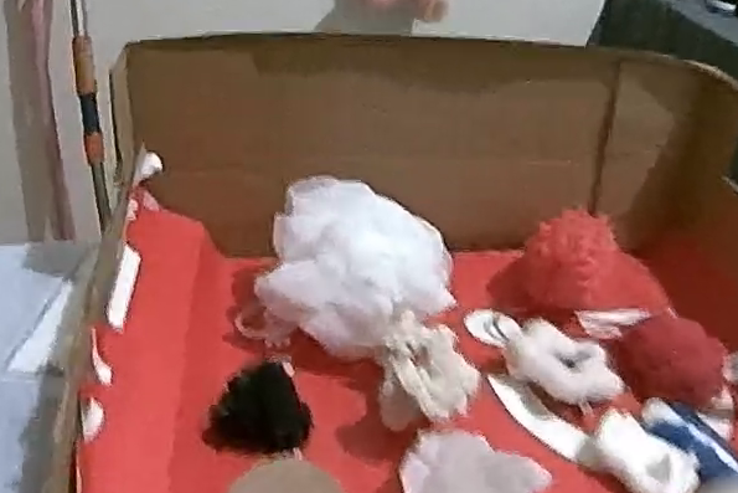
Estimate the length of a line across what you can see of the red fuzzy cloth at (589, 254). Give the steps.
Actual size ≈ 5.4 cm
Opposite edges: (586, 211), (594, 309)
Size in the image = sqrt((594 - 586)^2 + (309 - 211)^2) = 98 px
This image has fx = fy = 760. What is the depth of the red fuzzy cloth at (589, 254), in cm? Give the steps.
Distance = focal length * actual size / size in the image = 760 * 5.4 / 98 = 41.9 cm
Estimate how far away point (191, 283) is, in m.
0.392
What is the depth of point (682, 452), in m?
0.324
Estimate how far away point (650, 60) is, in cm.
41.4
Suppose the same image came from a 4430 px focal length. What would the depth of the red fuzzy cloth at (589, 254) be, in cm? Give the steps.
Distance = focal length * actual size / size in the image = 4430 * 5.4 / 98 = 244.1 cm
